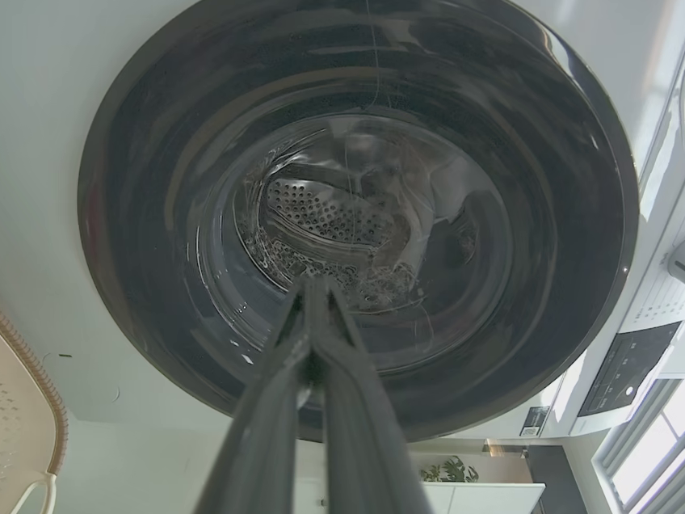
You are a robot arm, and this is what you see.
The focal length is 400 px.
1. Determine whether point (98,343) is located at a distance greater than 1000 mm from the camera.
no
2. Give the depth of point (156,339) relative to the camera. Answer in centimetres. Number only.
40
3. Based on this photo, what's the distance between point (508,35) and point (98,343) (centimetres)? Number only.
52
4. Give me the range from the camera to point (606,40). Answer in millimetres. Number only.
287
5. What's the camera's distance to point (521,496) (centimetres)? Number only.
247
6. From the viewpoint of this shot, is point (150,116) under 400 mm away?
yes
